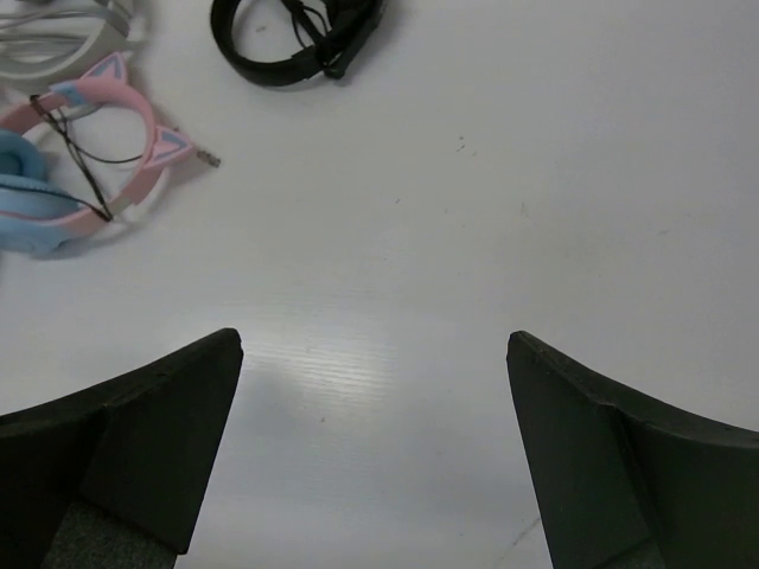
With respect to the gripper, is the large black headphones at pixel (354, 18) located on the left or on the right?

Left.

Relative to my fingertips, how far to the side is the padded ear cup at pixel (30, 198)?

318 mm to the left.

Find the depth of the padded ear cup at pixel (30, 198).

412 mm.

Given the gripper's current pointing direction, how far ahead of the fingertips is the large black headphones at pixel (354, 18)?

408 mm.

